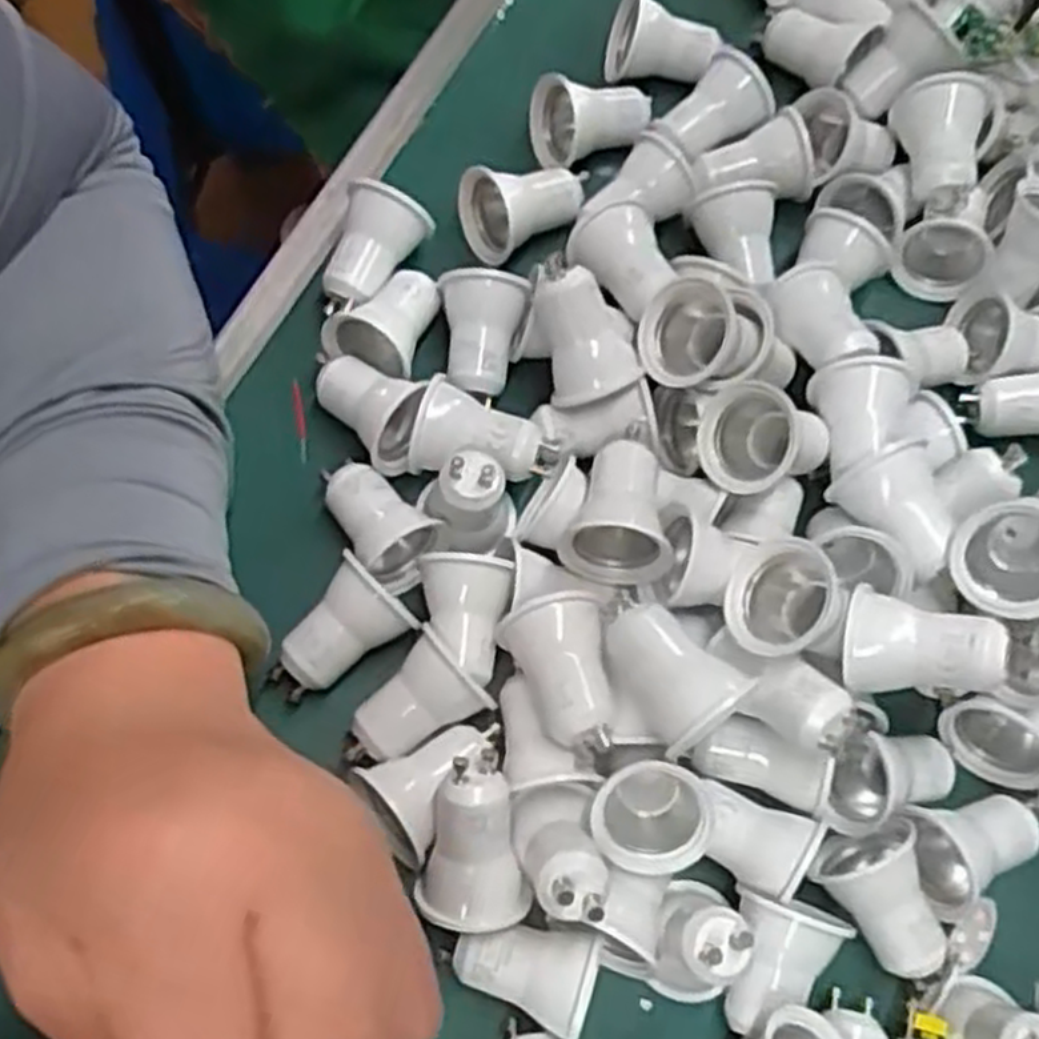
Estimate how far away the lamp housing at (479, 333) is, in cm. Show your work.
Endpoints: (483, 267), (483, 400)
True span ≈ 4.6 cm
Span in pixels = 400 − 267 = 133 px
Focal length ≈ 1020 px
Depth = focal length × true span ÷ span in pixels = 1020 × 4.6 ÷ 133 = 35.3 cm
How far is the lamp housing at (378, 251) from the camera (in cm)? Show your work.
Endpoints: (378, 180), (340, 309)
True span ≈ 4.9 cm
Span in pixels = √((378 − 340)² + (309 − 180)²) = 134 px
Depth = focal length × true span ÷ span in pixels = 1020 × 4.9 ÷ 134 = 37.3 cm
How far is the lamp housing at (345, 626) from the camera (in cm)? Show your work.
Endpoints: (392, 593), (290, 700)
True span ≈ 4.7 cm
Span in pixels = √((392 − 290)² + (700 − 593)²) = 148 px
Depth = focal length × true span ÷ span in pixels = 1020 × 4.7 ÷ 148 = 32.4 cm
